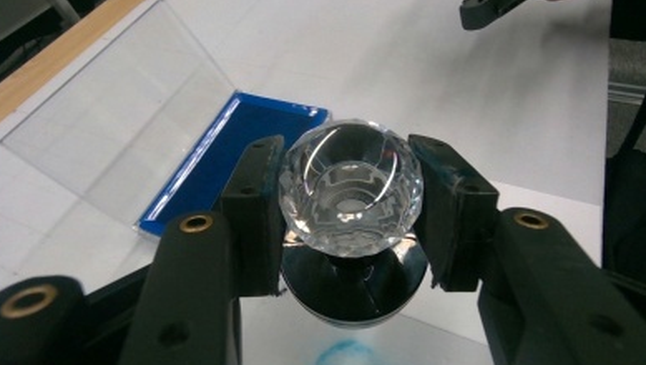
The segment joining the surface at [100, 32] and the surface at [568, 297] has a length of fifty-four centimetres.
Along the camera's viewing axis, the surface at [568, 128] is twenty-five centimetres out.
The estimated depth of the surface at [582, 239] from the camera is twenty-one centimetres.
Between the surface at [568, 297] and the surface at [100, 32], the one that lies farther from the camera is the surface at [100, 32].
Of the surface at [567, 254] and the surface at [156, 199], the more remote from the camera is the surface at [156, 199].
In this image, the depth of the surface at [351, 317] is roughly eleven centimetres.
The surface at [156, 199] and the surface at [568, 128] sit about twenty-nine centimetres from each other.
